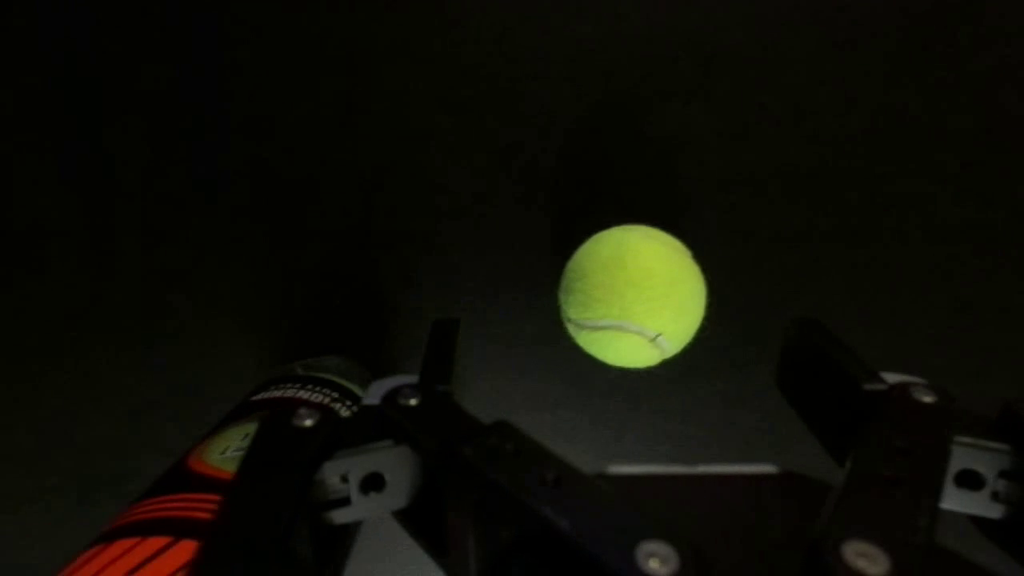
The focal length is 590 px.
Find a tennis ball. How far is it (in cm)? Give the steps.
Pixel: (630, 289)
Opposite edges: (566, 328), (696, 263)
Size in pixels = sqrt((696 - 566)^2 + (328 - 263)^2) = 145 px
Real size: about 6.5 cm
Distance from the camera = focal length * real size / size in pixels = 590 * 6.5 / 145 = 26.4 cm
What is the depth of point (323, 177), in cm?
30.0
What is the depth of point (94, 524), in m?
0.334
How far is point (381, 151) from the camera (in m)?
0.298
